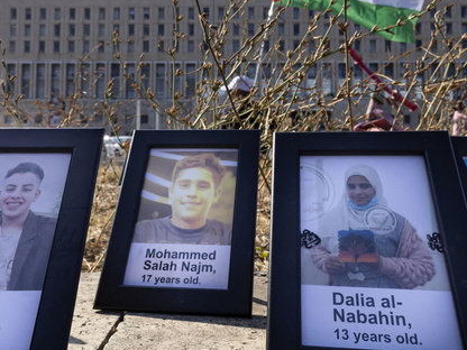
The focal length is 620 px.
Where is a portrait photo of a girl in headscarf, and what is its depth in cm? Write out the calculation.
Position in the image: (368, 223)
Edges: (301, 163), (447, 287)
Span in pixels = √((447 - 301)² + (287 - 163)²) = 192 px
Real span ≈ 16.0 cm
Distance = focal length × real span / span in pixels = 620 × 16.0 / 192 = 51.7 cm
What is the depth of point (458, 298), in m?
0.46
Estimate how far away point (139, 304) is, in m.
0.63
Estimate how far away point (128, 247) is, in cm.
64.4
